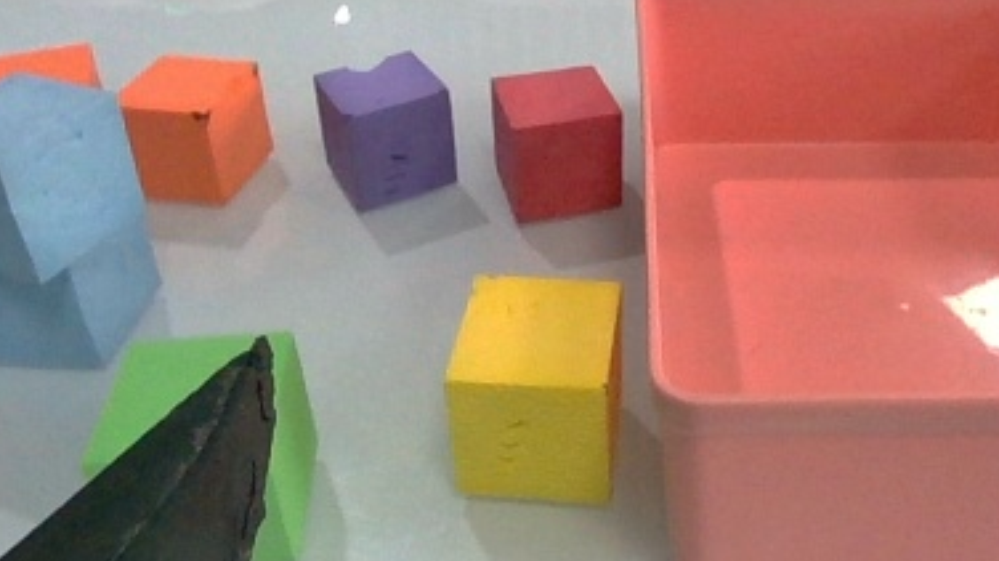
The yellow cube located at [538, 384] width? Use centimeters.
6.2 cm, roughly.
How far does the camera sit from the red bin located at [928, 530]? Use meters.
About 0.346 m.
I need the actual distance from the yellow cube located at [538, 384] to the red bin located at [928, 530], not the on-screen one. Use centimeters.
It's about 14.0 cm.
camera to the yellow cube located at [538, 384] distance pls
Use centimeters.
Somewhere near 38.1 cm.
